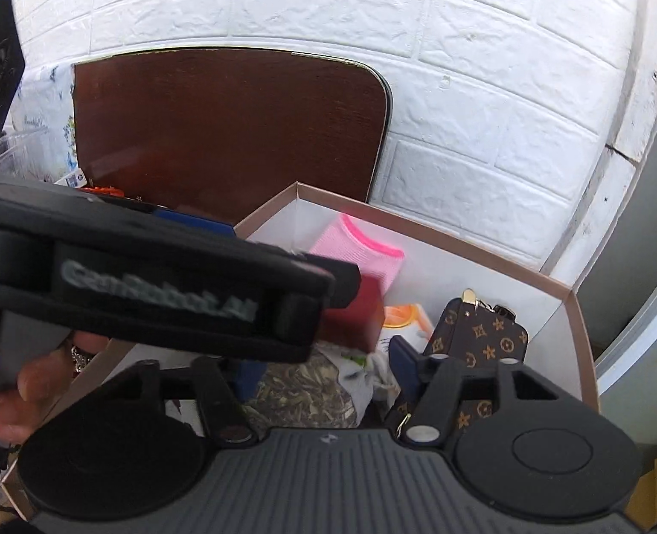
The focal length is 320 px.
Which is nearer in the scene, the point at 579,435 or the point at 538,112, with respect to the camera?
the point at 579,435

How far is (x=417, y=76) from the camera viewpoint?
0.239 meters

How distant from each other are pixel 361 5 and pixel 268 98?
125 millimetres

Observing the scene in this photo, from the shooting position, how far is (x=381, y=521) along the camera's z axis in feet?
0.116

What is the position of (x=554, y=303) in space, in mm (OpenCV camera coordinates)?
(196, 31, 223)

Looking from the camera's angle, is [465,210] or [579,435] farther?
[465,210]

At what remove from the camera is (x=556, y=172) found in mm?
237

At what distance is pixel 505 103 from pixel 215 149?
0.285 m

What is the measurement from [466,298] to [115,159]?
1.548 feet

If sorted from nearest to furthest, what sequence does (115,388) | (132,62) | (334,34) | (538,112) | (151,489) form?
(151,489) → (115,388) → (538,112) → (334,34) → (132,62)

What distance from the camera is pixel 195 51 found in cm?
24.3

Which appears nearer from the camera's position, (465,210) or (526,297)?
(526,297)

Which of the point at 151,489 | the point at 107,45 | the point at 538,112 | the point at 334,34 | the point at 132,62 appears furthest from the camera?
the point at 107,45

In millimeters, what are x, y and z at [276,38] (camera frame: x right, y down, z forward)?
(-52, -227, 253)

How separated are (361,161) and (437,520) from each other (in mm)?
254

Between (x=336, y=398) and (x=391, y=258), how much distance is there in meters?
0.136

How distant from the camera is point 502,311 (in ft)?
0.796

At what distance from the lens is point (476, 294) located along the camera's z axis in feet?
0.820

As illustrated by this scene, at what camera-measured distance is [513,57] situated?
196 millimetres

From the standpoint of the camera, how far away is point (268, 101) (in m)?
0.251

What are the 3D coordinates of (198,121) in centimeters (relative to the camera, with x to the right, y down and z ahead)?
(-13.6, -15.2, 28.7)

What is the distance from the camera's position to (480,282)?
0.244m

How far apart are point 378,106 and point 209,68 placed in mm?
171
